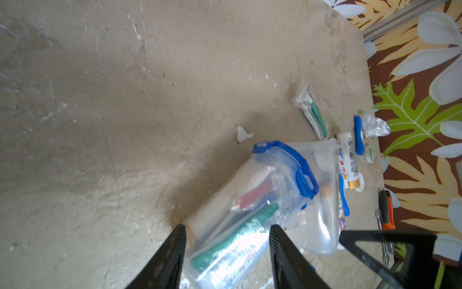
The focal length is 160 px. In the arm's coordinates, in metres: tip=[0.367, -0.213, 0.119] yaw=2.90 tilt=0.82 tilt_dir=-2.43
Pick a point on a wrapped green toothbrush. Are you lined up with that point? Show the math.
Wrapped green toothbrush: at (313, 114)
Going straight down, the gripper lands at: (181, 205)
Offset right in the image ≈ 0.234 m
Offset up in the image ≈ 0.134 m
Image right, in the arm's axes = (cos(yaw), sin(yaw)) = (cos(2.90), sin(2.90)) = (-0.971, 0.239)
Image up, in the arm's axes = (-sin(yaw), cos(yaw)) = (-0.239, -0.971)
Move = offset right * image right + offset up * image up = 0.234 * (-0.971, 0.239) + 0.134 * (-0.239, -0.971) = (-0.259, -0.074) m
Goal = tip + move = (0.367, -0.213) + (-0.259, -0.074) = (0.108, -0.287) m
Length of the move = sqrt((-0.259)^2 + (-0.074)^2) = 0.269 m
Lined up (within 0.02 m)? 0.269 >= 0.02, so no
